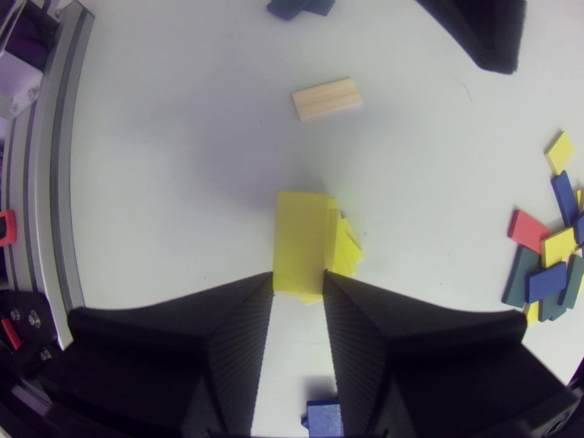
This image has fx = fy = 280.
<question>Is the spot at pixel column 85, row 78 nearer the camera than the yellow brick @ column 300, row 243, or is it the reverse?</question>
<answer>the yellow brick @ column 300, row 243</answer>
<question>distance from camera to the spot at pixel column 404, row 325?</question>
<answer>5.5 cm</answer>
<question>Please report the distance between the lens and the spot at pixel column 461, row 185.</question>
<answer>15.3 cm</answer>
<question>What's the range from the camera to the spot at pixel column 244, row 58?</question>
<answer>16.6 cm</answer>
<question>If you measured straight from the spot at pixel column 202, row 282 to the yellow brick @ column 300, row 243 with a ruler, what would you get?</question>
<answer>7.5 cm</answer>
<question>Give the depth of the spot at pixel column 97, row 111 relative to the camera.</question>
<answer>17.6 cm</answer>
